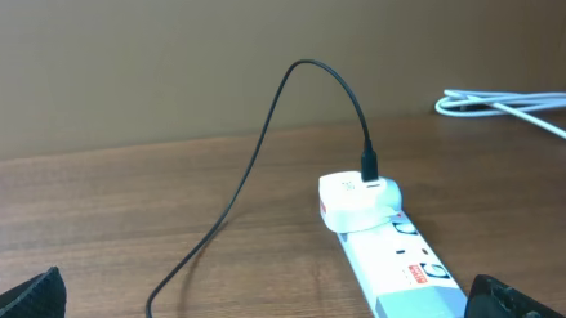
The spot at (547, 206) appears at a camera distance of 424 mm.
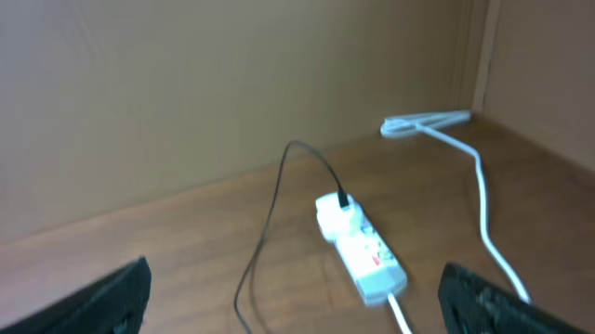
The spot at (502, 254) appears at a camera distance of 413 mm.
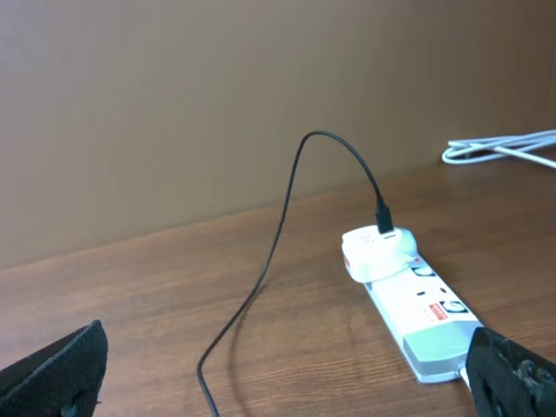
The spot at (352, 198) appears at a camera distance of 583 mm.
